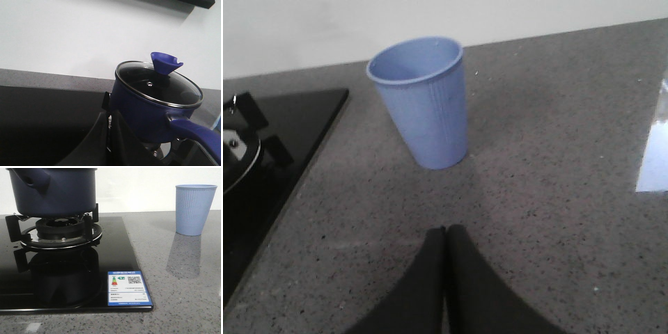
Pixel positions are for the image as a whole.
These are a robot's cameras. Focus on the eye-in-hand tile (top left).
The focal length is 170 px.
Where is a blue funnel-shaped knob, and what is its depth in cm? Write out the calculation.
Position in the image: (165, 63)
Opposite edges: (152, 60), (177, 68)
Span in the image = √((177 − 152)² + (68 − 60)²) = 26 px
Physical span ≈ 4.5 cm
Depth = focal length × physical span ÷ span in the image = 170 × 4.5 ÷ 26 = 29.4 cm
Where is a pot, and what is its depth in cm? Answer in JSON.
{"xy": [145, 110], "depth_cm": 27.3}
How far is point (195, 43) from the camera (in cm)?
61.7
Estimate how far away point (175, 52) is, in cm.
61.8
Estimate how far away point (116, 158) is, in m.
0.083
